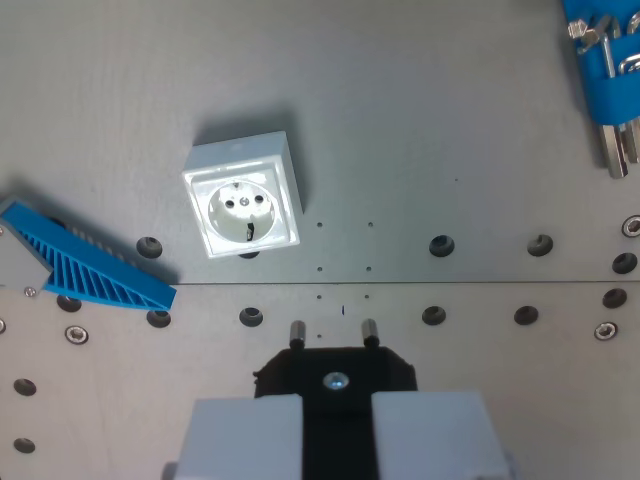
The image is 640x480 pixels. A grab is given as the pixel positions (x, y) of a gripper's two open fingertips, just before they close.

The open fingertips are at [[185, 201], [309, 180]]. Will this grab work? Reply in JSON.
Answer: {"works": true}

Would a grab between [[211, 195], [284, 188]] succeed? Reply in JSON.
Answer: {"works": false, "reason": "too_narrow"}

